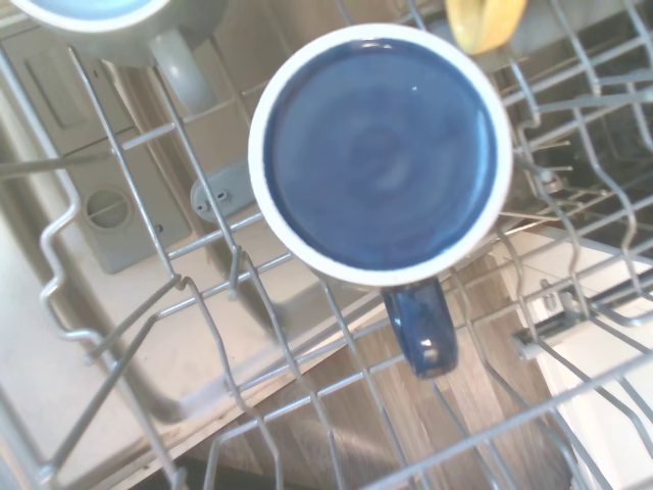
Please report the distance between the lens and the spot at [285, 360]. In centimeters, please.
Around 57.2cm.
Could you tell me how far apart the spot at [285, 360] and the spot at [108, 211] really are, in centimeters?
Around 20.5cm.
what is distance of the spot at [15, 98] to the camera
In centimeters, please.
Around 47.7cm.
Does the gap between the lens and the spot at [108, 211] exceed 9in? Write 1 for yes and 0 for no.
1
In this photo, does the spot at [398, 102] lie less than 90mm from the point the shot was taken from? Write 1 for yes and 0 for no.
0
